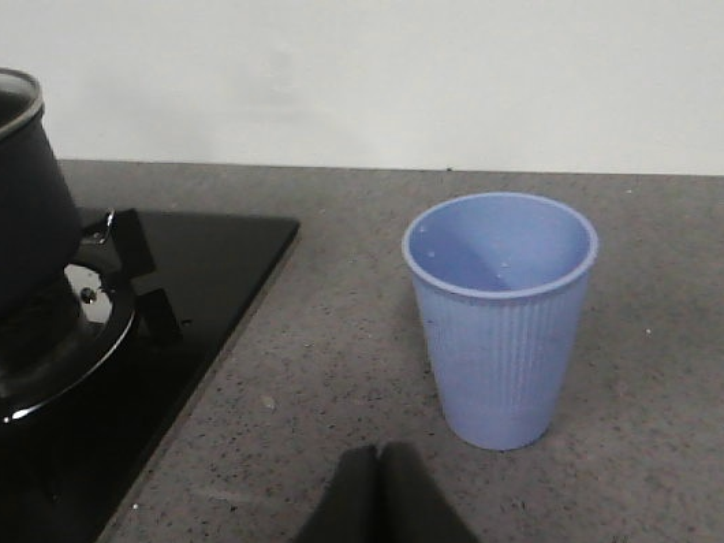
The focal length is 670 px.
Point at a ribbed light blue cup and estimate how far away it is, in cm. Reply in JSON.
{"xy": [499, 263], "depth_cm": 33.0}
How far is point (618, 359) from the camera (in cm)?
37.5
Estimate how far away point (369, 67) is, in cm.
53.7
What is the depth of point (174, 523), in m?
0.316
